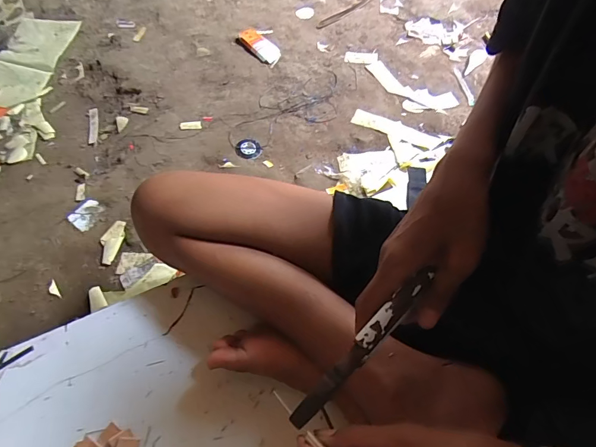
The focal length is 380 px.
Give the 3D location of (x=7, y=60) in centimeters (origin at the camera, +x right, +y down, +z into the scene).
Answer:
(-78.6, -44.1, 105.2)

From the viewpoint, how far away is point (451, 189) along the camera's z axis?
29.3 cm

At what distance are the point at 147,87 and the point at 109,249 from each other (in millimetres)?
445

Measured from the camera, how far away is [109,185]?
793mm

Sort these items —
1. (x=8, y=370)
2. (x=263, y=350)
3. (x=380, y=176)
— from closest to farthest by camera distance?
1. (x=263, y=350)
2. (x=8, y=370)
3. (x=380, y=176)

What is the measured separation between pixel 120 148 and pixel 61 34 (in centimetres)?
53.4

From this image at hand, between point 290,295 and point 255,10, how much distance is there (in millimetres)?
911

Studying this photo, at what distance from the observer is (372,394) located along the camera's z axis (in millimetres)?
371

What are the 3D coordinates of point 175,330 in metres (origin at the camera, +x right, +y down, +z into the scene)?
(-0.164, 0.144, 0.518)

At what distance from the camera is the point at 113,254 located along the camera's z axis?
2.279 feet

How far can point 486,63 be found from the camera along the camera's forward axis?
91.0cm

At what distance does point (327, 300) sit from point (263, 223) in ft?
0.392

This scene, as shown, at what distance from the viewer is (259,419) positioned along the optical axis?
0.461 meters

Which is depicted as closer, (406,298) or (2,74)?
(406,298)

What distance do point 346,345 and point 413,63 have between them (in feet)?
2.515

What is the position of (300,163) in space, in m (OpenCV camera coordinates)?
(0.007, -0.125, 0.791)

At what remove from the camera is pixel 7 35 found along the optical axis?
1.104 meters

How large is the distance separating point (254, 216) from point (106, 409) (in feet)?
0.966

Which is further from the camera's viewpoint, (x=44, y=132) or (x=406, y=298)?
(x=44, y=132)

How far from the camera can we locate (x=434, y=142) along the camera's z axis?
808 millimetres

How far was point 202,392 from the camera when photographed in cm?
47.5

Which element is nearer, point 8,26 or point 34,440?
point 34,440

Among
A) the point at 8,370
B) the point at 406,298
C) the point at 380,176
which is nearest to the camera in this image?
the point at 406,298
